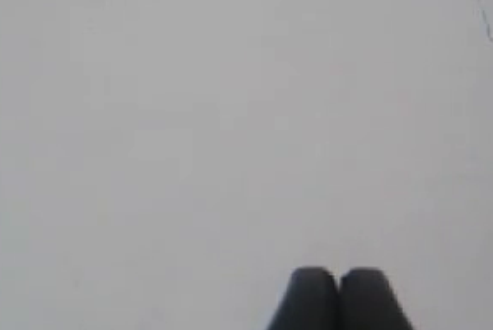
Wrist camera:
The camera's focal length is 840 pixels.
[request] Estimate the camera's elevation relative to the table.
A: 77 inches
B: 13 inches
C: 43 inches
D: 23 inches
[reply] B: 13 inches
